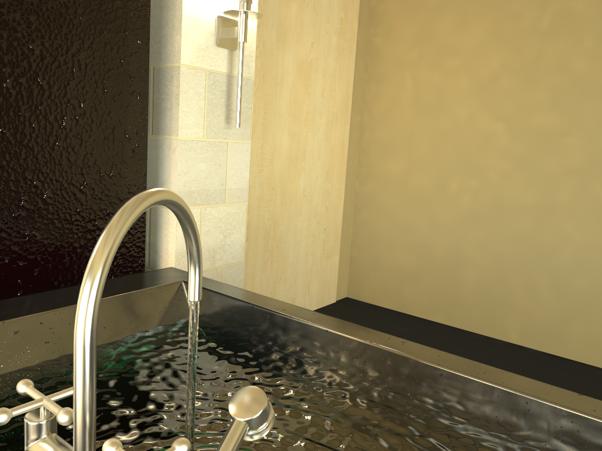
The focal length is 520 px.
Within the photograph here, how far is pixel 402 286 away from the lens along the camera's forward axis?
3.97 m

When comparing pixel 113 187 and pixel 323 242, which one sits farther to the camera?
pixel 323 242

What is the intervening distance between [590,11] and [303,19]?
5.61 feet

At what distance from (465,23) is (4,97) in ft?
9.54

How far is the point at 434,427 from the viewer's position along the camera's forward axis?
1197 mm

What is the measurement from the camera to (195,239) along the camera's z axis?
0.68 m

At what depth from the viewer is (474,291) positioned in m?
3.63

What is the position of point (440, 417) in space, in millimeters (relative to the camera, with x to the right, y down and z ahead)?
(331, 478, 1242)

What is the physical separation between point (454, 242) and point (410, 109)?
102cm

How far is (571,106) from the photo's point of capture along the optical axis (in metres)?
3.17

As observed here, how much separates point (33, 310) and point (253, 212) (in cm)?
183

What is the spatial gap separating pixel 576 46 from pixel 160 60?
2.44m

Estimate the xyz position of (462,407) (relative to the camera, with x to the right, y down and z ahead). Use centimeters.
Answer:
(38, 45, 123)

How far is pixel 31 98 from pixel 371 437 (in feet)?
4.97

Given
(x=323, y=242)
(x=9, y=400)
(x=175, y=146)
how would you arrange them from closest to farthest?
(x=9, y=400) → (x=175, y=146) → (x=323, y=242)

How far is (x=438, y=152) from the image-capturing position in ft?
12.2

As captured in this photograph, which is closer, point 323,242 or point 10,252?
point 10,252

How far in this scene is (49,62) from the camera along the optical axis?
5.87 feet

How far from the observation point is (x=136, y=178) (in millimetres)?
2137

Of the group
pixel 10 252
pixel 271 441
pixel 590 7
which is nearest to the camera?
pixel 271 441

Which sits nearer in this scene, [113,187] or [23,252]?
[23,252]

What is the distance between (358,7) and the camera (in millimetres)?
3784

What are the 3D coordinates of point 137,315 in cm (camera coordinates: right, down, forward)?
(-52, 31, 165)
